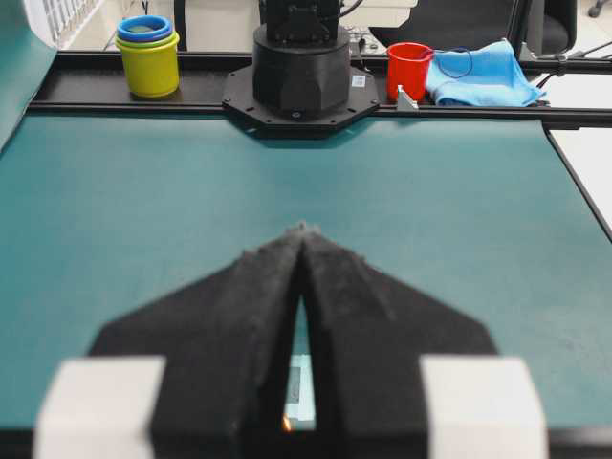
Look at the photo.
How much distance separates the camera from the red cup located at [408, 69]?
I'd estimate 87.4 centimetres.
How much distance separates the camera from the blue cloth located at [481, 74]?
I'd estimate 95.8 centimetres.
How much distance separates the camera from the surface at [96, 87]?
I'd estimate 92.7 centimetres.
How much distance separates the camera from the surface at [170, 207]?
I'd estimate 65.0 centimetres.
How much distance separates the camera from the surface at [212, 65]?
I'd estimate 100.3 centimetres.
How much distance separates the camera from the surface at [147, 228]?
I'd estimate 61.6 centimetres.
